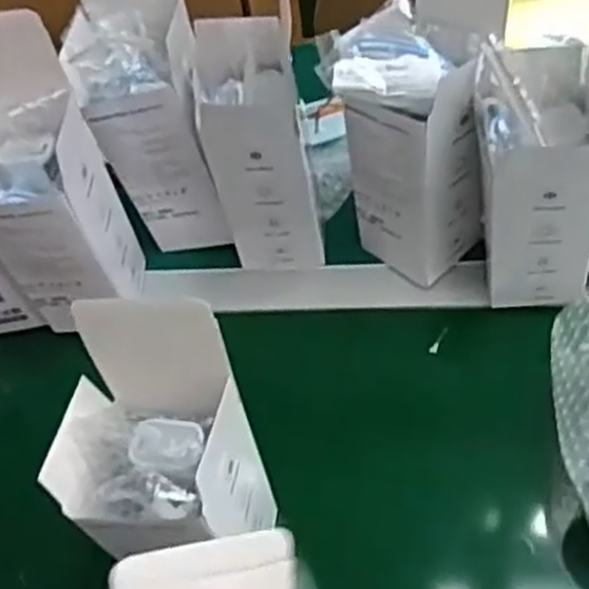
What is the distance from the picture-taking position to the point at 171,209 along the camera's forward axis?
66.8cm

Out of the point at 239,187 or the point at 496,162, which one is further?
the point at 239,187

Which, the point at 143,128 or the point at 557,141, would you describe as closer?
the point at 557,141

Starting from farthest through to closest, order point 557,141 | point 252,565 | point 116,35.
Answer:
point 116,35 > point 557,141 > point 252,565

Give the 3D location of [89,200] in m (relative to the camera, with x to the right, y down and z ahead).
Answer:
(-0.144, -0.066, 0.576)

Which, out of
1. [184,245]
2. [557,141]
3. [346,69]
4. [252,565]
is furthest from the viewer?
[184,245]

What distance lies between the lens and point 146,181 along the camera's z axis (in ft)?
2.121

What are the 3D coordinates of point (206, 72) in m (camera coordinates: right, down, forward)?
(-0.062, -0.157, 0.588)

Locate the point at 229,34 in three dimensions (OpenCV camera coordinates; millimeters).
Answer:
(-43, -174, 561)

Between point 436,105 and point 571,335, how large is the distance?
18.7 cm

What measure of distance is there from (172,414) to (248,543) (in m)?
0.163

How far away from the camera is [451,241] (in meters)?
0.635

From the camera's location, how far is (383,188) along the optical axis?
1.991 feet

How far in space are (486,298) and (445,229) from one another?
0.216ft

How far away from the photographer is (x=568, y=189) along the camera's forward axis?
0.500 meters

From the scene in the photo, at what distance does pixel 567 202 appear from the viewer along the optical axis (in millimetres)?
508

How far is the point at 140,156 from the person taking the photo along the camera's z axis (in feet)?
2.062

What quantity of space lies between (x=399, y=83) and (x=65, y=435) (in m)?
0.303

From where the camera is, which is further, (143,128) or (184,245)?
(184,245)

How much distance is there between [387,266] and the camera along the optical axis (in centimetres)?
67.3

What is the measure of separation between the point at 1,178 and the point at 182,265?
186 mm

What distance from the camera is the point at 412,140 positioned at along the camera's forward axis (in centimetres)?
55.5

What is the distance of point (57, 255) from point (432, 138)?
277 millimetres
